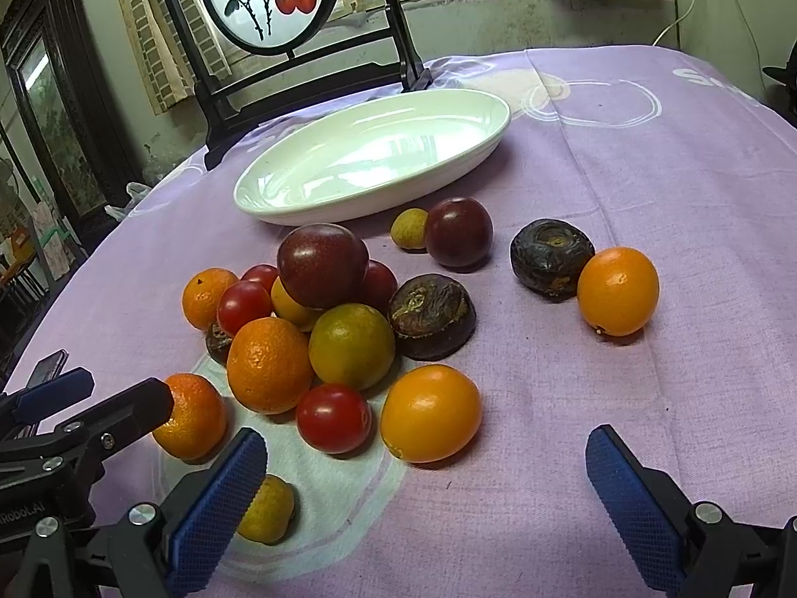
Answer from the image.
### I need the width of the orange tomato @ (430, 418).
About 0.036 m, judging by the image.

### Tell me: the small yellow fruit @ (266, 520) or the white plate @ (369, 157), which is nearer the camera?
The closer one is the small yellow fruit.

### How much is the distance from the orange tomato @ (430, 418) to the white plate @ (369, 157)?
It comes to 0.294 m.

